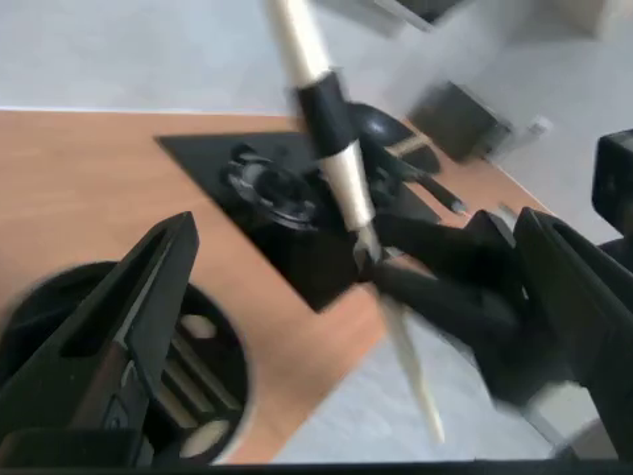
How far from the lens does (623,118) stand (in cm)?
172.6

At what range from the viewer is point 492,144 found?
1.936 m

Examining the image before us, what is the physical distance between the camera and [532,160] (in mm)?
1869

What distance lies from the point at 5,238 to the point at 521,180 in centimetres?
200.2

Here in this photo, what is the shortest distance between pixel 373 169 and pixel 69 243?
678 millimetres

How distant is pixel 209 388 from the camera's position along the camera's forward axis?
234 mm

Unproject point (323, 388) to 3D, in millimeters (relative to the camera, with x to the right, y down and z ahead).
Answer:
(9, 197, 547)

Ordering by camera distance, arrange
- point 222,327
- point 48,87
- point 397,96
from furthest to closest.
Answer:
1. point 397,96
2. point 48,87
3. point 222,327

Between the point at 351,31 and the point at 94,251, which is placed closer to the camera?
the point at 94,251

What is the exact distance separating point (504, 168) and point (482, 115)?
27.3cm

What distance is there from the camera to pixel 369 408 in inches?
67.79

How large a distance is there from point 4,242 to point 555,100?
6.389ft

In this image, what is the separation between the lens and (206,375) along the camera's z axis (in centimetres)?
23.9

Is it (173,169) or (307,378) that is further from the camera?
(173,169)

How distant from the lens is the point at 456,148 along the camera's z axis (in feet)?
6.371

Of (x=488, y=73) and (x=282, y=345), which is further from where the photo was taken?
(x=488, y=73)

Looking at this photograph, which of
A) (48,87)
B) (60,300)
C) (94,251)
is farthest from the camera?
(48,87)

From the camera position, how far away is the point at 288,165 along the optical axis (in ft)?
3.101

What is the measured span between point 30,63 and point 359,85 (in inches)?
39.09

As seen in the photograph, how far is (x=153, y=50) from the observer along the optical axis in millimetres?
691

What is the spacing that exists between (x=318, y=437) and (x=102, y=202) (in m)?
1.228

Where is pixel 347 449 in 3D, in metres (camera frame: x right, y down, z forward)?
(0.113, 0.778, 1.528)

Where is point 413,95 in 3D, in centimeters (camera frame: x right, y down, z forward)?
(41.7, -61.1, 181.2)
